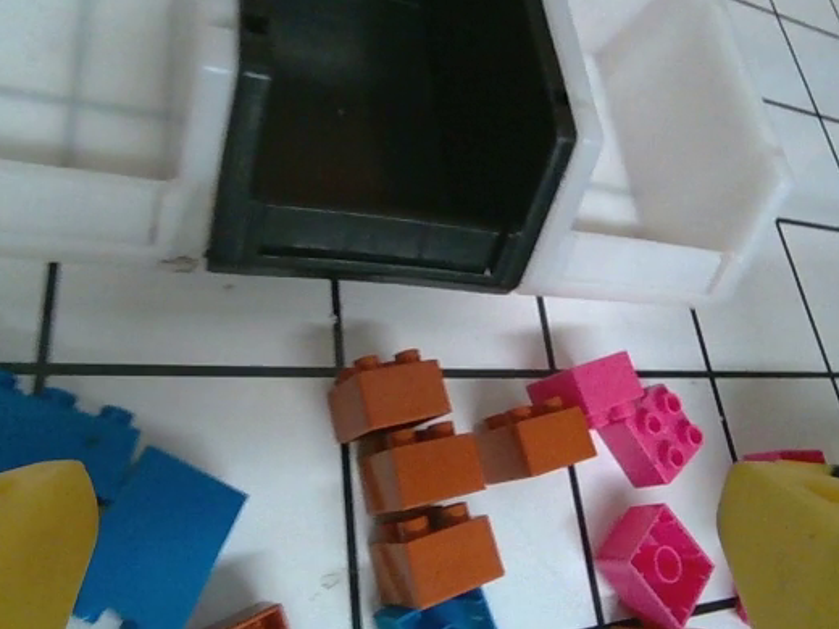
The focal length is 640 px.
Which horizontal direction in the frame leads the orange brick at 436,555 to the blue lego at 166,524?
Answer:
left
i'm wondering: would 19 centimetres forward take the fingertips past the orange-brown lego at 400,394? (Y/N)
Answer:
Y
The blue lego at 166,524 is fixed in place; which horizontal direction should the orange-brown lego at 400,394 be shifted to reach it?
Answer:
left
